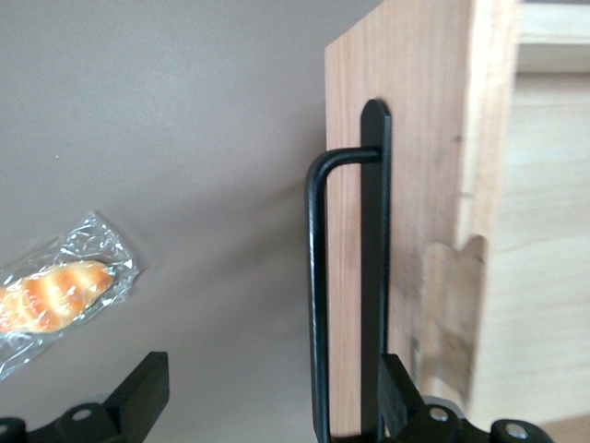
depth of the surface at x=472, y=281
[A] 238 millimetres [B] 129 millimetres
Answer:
B
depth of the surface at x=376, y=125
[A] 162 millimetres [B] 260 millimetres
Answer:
A
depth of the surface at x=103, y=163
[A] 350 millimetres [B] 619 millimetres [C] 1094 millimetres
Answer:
A
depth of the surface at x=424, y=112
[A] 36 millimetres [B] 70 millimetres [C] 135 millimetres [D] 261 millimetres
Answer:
C
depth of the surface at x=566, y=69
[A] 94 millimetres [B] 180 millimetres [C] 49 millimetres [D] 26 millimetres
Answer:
B
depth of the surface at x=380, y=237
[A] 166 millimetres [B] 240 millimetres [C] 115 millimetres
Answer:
A
